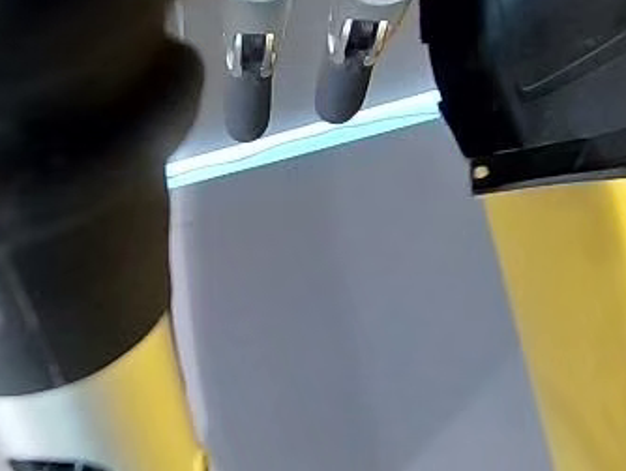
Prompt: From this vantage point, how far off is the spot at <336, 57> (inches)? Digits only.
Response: 7.0

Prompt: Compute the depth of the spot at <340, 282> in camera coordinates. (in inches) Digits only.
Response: 28.8

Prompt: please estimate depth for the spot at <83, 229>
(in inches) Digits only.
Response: 2.4

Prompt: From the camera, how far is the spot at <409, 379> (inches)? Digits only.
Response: 28.4

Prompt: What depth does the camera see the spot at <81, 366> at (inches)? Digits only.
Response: 2.9

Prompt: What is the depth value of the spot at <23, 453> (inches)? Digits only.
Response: 3.2

